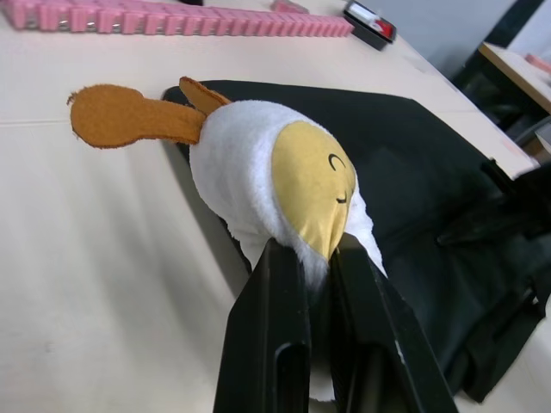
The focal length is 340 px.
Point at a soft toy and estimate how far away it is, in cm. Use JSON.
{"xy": [270, 171], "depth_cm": 7.9}
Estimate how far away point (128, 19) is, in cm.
33.8
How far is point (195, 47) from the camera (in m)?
0.394
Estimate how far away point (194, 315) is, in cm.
18.6
